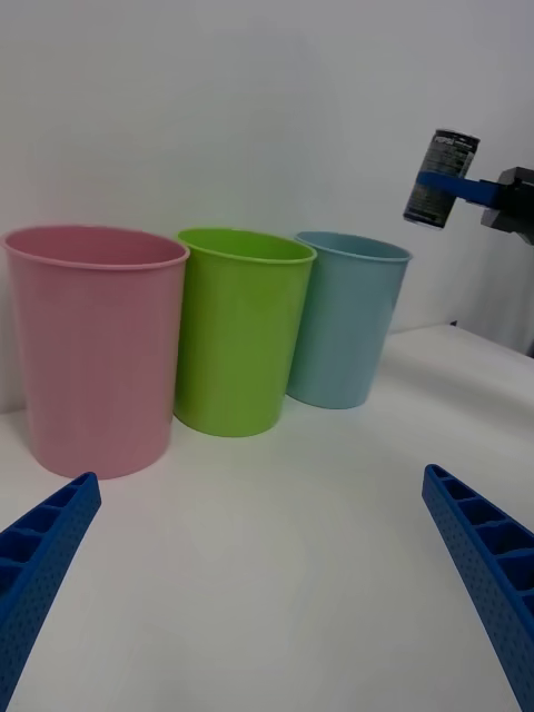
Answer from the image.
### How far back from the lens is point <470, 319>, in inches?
It's about 44.7 in away.

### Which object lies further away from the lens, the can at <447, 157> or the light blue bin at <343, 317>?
The light blue bin, I'd say.

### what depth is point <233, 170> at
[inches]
Its depth is about 22.5 in.

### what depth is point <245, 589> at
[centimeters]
Roughly 33.8 cm from the viewpoint.

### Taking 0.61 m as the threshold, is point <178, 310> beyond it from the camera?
no

